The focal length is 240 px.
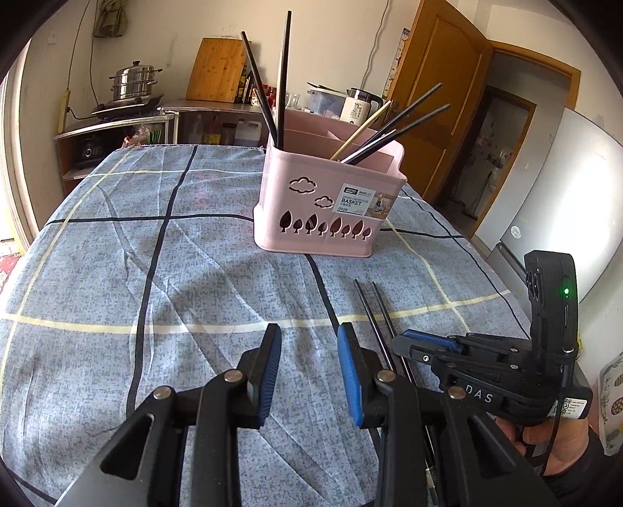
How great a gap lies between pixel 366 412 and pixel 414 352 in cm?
13.4

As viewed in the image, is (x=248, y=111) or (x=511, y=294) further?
(x=248, y=111)

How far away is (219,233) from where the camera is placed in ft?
0.841

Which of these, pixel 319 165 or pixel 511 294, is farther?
pixel 511 294

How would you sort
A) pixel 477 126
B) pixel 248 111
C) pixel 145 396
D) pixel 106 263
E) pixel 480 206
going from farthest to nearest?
pixel 480 206, pixel 477 126, pixel 248 111, pixel 106 263, pixel 145 396

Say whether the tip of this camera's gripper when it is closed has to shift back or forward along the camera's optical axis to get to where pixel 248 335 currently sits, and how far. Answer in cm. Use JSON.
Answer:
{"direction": "forward", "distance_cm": 4.5}

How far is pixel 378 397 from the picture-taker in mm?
69

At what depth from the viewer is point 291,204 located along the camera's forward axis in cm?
23.0

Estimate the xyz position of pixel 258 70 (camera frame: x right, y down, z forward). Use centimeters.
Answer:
(-30.7, -123.8, 109.4)

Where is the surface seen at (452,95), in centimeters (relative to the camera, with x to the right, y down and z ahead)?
(102.0, -121.6, 112.0)

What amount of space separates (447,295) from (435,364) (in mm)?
160

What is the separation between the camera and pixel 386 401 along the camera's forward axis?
67 millimetres

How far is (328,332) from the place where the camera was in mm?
199

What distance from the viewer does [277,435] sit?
12.6 cm

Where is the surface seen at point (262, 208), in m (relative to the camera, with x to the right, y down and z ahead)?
(-0.049, -0.065, 0.251)

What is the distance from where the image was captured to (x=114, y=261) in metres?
0.182

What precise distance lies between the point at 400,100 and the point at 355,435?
5.283 feet

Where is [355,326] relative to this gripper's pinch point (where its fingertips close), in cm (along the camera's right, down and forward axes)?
(4.3, 1.7, 7.7)

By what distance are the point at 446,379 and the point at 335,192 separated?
0.626 ft

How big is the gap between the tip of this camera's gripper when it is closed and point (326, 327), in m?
0.075

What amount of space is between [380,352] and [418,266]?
160mm

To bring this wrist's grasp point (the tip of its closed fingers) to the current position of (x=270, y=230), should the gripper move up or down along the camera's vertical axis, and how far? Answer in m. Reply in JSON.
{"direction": "up", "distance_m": 0.075}

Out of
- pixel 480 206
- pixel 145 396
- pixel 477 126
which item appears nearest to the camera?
pixel 145 396

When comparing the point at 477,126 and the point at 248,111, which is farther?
the point at 477,126

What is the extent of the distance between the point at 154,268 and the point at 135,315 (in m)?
0.055

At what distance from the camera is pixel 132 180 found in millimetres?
294

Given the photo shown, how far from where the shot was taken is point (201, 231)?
0.248 m
